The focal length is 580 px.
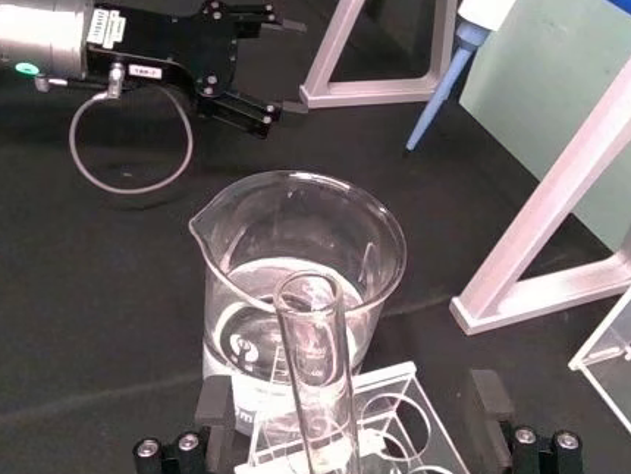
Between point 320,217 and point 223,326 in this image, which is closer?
point 223,326

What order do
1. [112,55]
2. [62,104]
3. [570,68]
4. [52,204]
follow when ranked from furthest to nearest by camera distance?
[570,68] → [62,104] → [52,204] → [112,55]

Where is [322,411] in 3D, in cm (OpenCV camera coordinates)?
(0.2, 5.4, 18.2)

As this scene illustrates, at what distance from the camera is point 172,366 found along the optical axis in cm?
34.2

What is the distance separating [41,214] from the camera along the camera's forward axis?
408 mm

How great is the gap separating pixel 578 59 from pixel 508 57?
14.0 cm

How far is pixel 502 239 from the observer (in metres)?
0.36

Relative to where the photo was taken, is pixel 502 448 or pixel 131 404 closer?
pixel 502 448

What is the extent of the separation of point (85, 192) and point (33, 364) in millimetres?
148

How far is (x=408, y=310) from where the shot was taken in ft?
1.35

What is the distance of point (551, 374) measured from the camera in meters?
0.39

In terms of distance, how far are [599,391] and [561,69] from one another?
606 millimetres

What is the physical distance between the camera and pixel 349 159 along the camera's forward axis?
1.718 ft

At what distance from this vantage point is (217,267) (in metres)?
0.24

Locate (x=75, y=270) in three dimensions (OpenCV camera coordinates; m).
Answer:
(-0.158, 0.022, 0.379)

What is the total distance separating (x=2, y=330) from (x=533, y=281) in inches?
14.04

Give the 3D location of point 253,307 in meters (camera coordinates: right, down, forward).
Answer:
(-0.026, 0.029, 0.238)

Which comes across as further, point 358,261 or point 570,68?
point 570,68

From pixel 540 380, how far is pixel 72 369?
11.47 inches

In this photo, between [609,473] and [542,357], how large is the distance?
0.08 meters

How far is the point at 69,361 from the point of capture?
0.33 metres

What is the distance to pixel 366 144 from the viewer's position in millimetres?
543

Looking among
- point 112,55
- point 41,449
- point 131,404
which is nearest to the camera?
point 41,449
